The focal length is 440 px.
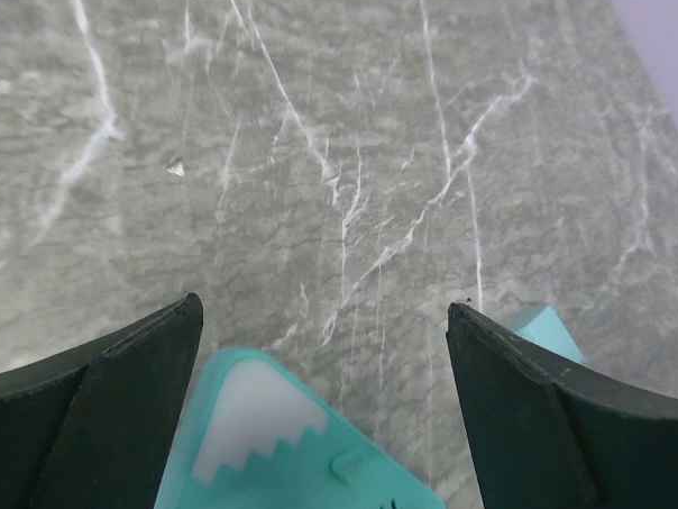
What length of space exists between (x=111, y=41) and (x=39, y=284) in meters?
0.152

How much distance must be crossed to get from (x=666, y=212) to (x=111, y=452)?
541 millimetres

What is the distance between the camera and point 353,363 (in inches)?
9.79

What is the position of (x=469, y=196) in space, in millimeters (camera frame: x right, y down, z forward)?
(101, -45, 338)

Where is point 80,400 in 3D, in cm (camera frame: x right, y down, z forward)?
(-4.8, 2.7, 8.1)

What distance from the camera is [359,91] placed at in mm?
329

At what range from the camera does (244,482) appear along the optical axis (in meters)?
0.166

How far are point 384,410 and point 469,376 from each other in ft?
0.441

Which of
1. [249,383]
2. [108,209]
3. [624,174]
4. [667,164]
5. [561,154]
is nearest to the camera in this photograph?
[249,383]

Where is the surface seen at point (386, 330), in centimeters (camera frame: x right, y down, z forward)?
(2.9, 4.6, 26.5)

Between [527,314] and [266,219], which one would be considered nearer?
[266,219]

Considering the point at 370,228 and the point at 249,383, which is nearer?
the point at 249,383

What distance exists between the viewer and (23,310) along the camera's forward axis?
193mm

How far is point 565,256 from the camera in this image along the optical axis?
14.18 inches

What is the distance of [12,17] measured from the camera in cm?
23.8

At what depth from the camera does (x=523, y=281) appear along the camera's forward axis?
329 mm

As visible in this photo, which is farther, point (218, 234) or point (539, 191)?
point (539, 191)

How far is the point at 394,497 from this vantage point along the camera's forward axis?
19.4cm

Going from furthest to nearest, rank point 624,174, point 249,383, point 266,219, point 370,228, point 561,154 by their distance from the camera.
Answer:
point 624,174 → point 561,154 → point 370,228 → point 266,219 → point 249,383

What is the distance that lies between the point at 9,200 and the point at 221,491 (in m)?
0.165

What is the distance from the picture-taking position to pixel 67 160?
0.224 m

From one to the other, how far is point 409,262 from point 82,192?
0.193 metres

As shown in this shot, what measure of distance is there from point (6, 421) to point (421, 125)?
0.327m
